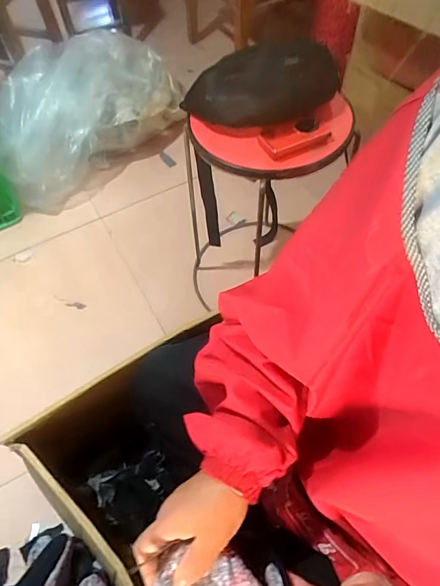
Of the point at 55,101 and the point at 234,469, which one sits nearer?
the point at 234,469

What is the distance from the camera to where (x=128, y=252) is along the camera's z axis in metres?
1.30

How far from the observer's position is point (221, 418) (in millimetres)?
420

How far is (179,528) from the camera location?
380 millimetres

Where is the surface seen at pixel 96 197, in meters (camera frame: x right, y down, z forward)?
(-0.380, -0.294, 1.317)

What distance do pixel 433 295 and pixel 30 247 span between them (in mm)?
1217

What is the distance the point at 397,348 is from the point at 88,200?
47.19 inches

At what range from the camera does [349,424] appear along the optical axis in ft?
1.44

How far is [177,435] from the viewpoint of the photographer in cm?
62.1

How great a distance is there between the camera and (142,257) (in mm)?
1314

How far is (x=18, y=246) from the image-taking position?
1260 mm

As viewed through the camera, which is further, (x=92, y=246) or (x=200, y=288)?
(x=92, y=246)

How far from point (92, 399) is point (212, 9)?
208.2cm

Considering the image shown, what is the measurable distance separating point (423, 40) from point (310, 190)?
60.3 cm

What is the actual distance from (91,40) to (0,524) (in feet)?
4.64

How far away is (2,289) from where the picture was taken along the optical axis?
1221 mm

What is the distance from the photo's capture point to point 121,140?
4.503 ft

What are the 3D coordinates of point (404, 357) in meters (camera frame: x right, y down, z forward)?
(0.134, 0.046, 0.310)

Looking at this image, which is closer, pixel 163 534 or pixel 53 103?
pixel 163 534

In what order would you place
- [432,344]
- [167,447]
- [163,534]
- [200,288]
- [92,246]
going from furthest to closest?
[92,246]
[200,288]
[167,447]
[163,534]
[432,344]

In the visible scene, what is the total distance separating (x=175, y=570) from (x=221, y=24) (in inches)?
93.64

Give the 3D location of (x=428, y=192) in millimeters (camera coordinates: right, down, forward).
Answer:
(140, -67, 287)

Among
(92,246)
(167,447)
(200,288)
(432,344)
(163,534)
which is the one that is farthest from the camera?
(92,246)
